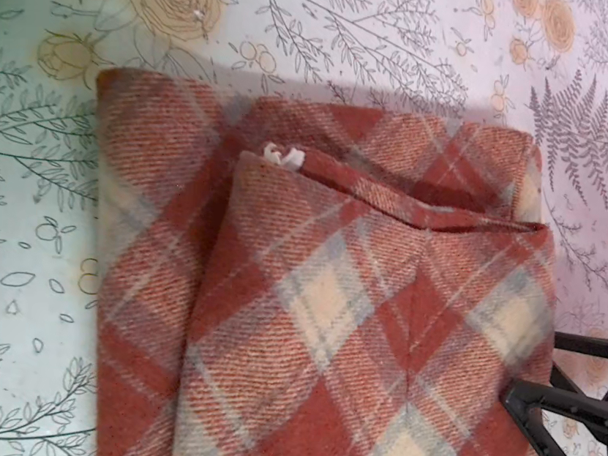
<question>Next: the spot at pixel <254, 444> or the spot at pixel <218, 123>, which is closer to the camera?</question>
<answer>the spot at pixel <254, 444></answer>
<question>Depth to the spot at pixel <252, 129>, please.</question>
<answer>22.8 centimeters</answer>
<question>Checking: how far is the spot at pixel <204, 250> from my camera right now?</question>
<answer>20.6 centimeters</answer>
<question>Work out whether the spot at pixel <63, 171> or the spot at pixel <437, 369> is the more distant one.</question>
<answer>the spot at pixel <437, 369></answer>
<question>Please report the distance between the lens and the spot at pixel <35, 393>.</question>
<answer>18.9 centimeters</answer>
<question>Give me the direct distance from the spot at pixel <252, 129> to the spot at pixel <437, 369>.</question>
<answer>13.8 centimeters</answer>
